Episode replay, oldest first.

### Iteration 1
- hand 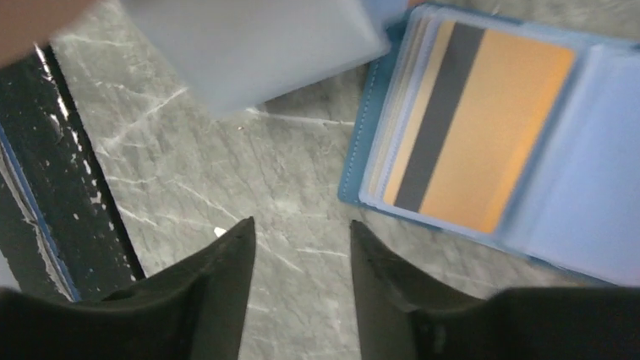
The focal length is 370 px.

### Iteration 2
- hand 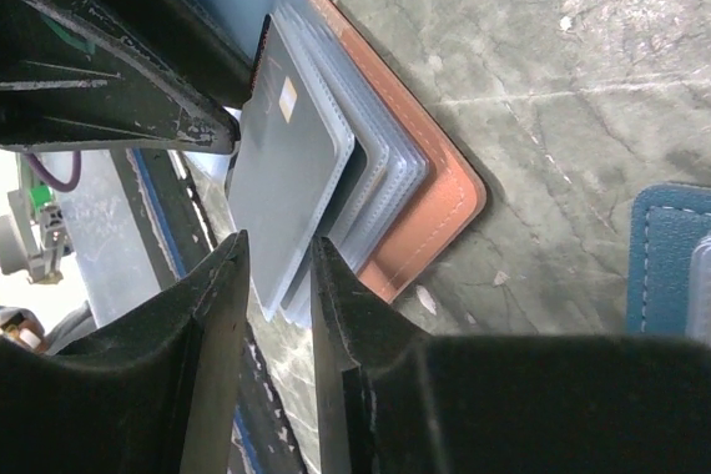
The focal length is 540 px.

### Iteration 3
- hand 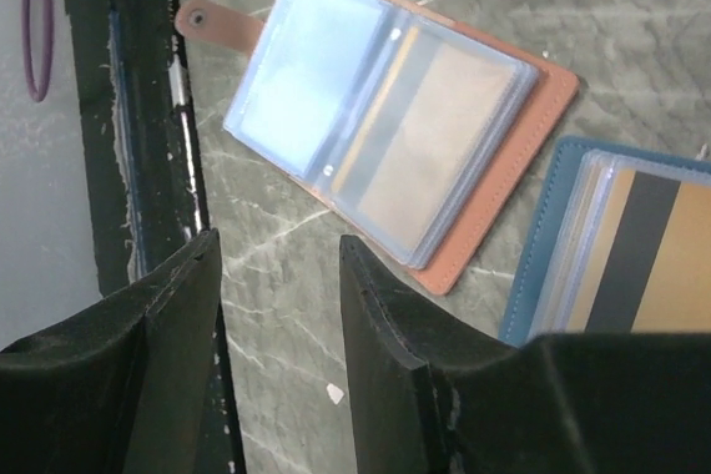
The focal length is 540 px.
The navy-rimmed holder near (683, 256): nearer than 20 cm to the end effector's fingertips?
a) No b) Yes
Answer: b
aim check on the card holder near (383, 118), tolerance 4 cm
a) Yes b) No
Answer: b
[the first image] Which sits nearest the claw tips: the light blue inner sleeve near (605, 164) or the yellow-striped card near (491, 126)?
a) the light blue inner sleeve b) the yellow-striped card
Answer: b
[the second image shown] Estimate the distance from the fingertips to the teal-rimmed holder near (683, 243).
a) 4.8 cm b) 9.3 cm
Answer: b
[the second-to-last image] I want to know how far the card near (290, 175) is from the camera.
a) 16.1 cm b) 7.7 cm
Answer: a
